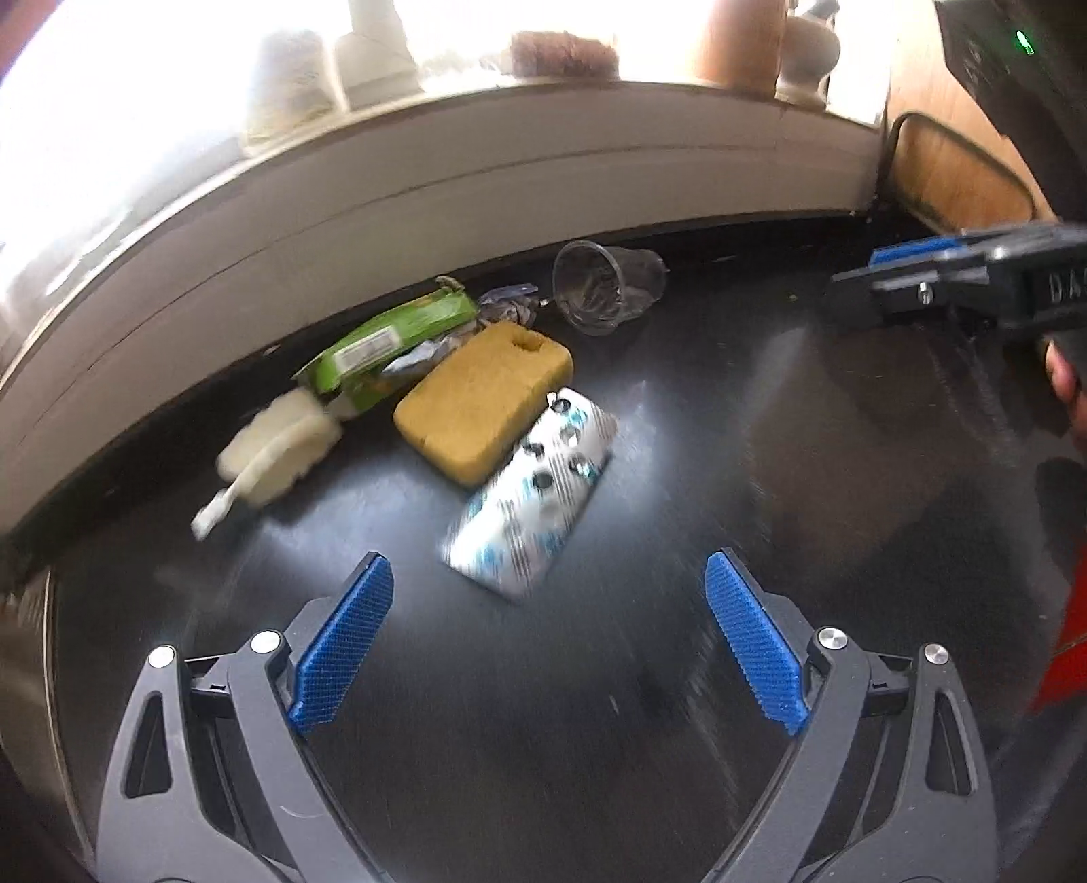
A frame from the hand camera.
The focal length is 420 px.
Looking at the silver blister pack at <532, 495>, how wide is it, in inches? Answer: 1.9 inches
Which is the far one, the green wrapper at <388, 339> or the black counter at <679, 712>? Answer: the green wrapper
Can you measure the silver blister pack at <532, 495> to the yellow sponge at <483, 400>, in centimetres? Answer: 6.0 centimetres
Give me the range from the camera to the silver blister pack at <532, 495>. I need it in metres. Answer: 0.203 metres
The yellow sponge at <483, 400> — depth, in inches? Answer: 8.9 inches
